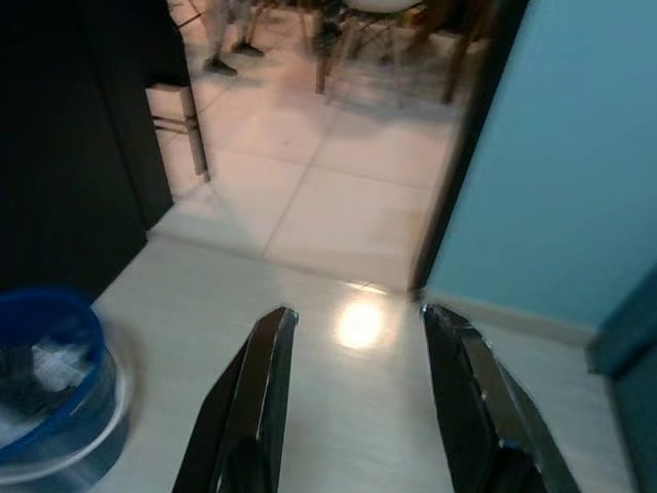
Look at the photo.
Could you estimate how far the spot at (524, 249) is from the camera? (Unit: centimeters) 88.1 centimeters.
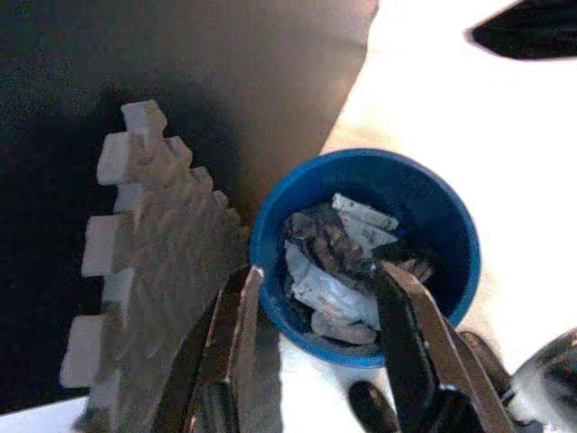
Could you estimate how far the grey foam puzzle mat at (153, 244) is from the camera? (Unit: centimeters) 23.4 centimeters.
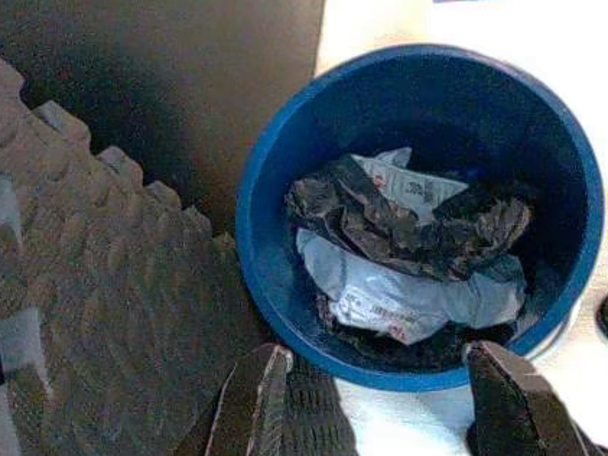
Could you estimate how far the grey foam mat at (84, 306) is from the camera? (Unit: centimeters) 24.5 centimeters.
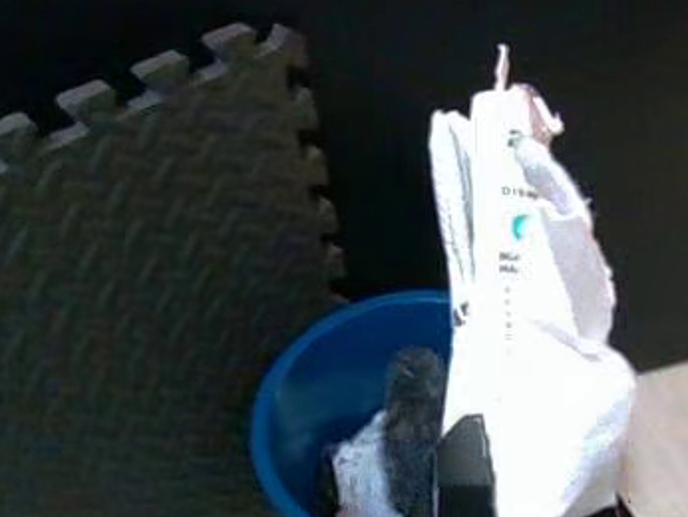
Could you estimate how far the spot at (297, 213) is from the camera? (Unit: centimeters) 63.9 centimeters.
